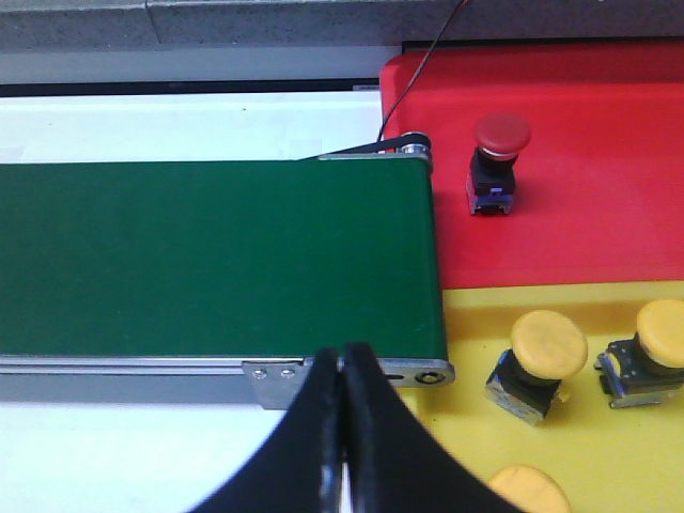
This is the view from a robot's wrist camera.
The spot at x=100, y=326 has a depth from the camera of 11.8 in.
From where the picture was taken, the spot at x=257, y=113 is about 20.0 in away.
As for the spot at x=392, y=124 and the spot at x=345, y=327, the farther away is the spot at x=392, y=124.
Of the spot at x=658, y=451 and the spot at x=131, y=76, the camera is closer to the spot at x=658, y=451.
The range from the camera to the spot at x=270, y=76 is 20.6 in.
